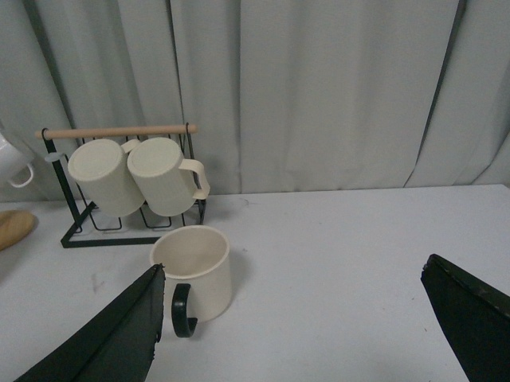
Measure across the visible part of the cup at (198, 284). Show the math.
Real size ≈ 11.9 cm
Edges: (182, 228), (209, 319)
Size in pixels = sqrt((209 - 182)^2 + (319 - 228)^2) = 95 px
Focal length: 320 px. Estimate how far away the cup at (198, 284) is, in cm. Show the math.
Depth = focal length * real size / size in pixels = 320 * 11.9 / 95 = 40.1 cm
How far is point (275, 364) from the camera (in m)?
0.34
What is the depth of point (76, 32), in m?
0.45
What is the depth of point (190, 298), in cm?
35.4
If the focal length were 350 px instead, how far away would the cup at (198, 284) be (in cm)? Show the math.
Depth = focal length * real size / size in pixels = 350 * 11.9 / 95 = 43.8 cm
